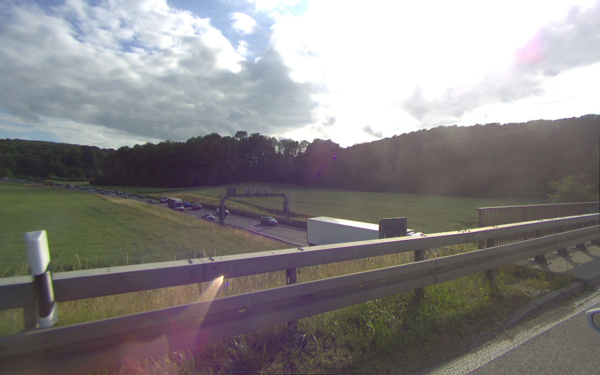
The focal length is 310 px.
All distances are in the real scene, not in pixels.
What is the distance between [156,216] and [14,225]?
57.7 feet

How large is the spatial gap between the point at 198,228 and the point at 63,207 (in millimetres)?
41914

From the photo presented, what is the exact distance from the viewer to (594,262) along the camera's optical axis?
5.77 metres

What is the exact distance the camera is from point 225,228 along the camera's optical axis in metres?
39.7

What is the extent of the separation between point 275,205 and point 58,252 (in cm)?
5049

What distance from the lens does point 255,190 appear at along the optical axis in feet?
186

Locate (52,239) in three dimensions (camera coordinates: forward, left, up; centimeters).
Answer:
(3091, 2507, -483)

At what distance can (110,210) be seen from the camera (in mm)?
59035

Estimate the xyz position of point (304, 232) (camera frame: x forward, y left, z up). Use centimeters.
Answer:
(3885, -33, -513)

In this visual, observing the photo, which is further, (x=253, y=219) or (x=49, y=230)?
(x=253, y=219)

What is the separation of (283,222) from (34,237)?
34457mm

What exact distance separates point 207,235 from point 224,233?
3.24 m

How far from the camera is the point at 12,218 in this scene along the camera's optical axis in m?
47.1

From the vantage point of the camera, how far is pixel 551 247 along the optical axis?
7.02 metres

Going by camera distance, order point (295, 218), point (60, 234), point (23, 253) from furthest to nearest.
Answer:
point (295, 218), point (60, 234), point (23, 253)

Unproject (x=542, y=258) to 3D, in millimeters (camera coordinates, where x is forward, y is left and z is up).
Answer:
(6003, -4692, -1282)

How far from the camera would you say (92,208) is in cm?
6210

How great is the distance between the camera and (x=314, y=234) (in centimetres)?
3725

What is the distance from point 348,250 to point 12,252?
29238 millimetres

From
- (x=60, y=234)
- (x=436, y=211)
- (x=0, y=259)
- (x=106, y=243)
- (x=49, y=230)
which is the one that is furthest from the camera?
(x=436, y=211)

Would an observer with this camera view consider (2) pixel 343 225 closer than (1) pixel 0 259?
No

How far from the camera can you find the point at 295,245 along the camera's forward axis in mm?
31562

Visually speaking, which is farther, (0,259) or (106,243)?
(106,243)
